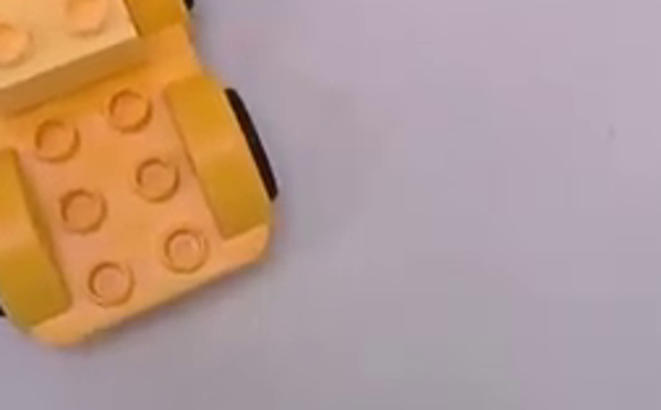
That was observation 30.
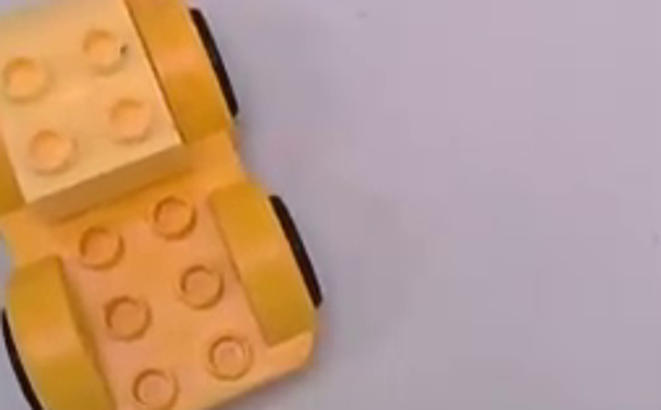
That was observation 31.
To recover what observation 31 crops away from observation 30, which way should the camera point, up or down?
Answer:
Down.
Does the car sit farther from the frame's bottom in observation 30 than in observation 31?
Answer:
Yes.
